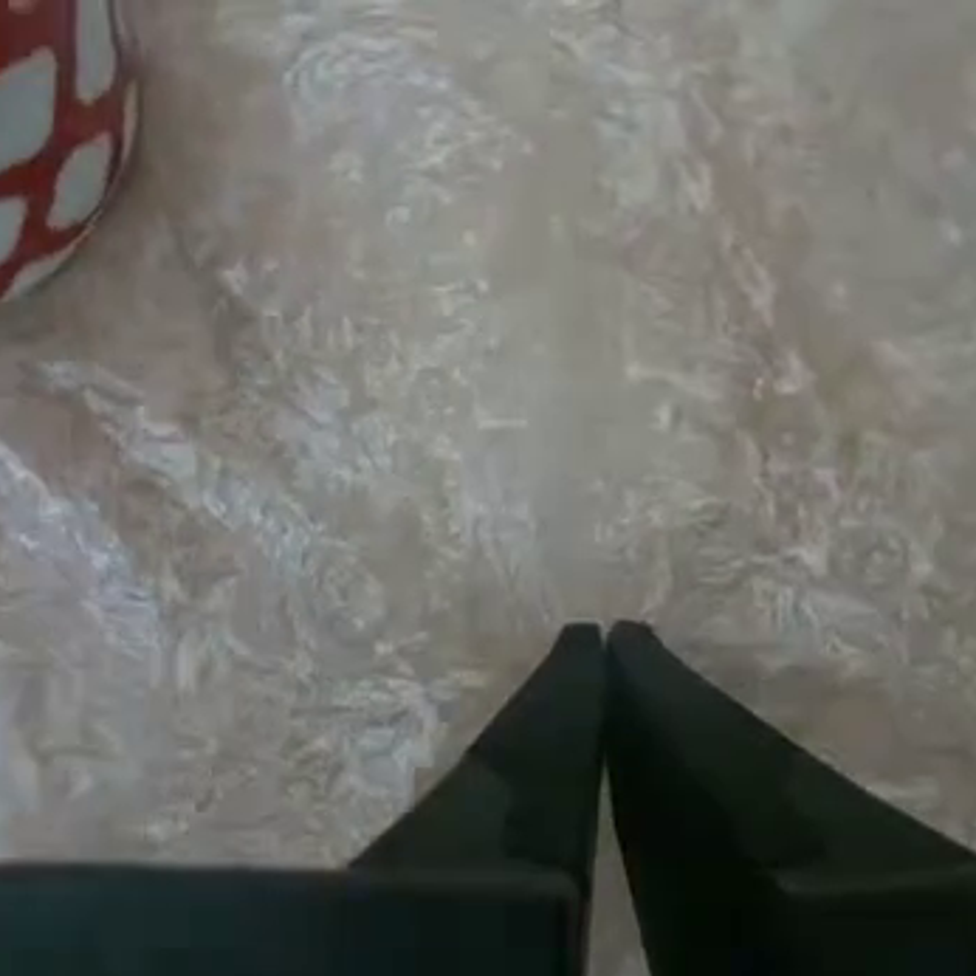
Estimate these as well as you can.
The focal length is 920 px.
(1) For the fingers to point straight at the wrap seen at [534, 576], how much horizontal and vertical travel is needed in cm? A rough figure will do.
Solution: Left 1 centimetre, up 1 centimetre
